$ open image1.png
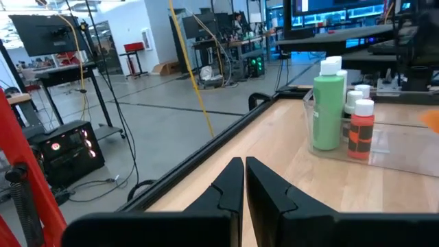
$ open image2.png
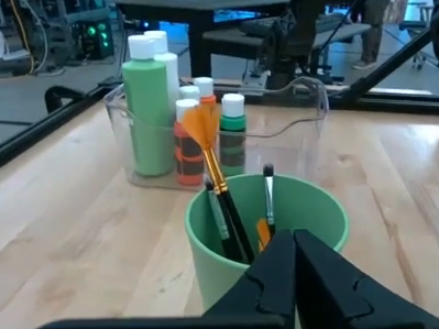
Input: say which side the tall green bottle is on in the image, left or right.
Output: left
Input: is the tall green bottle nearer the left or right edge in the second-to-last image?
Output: right
